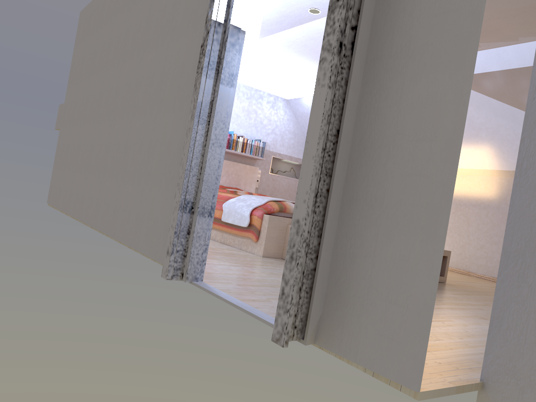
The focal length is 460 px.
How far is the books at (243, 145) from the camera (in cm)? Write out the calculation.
Edge pixels: (243, 136), (241, 152)
Real size: about 25.6 cm
Size in pixels = sqrt((243 - 241)^2 + (152 - 136)^2) = 16 px
Depth = focal length * real size / size in pixels = 460 * 25.6 / 16 = 736.0 cm
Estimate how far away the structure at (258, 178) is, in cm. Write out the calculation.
Edge pixels: (259, 169), (256, 189)
Real size: about 31.1 cm
Size in pixels = sqrt((259 - 256)^2 + (189 - 169)^2) = 20 px
Depth = focal length * real size / size in pixels = 460 * 31.1 / 20 = 715.3 cm
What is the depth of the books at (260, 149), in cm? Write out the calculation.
Edge pixels: (261, 139), (257, 156)
Real size: about 27.1 cm
Size in pixels = sqrt((261 - 257)^2 + (156 - 139)^2) = 17 px
Depth = focal length * real size / size in pixels = 460 * 27.1 / 17 = 733.3 cm
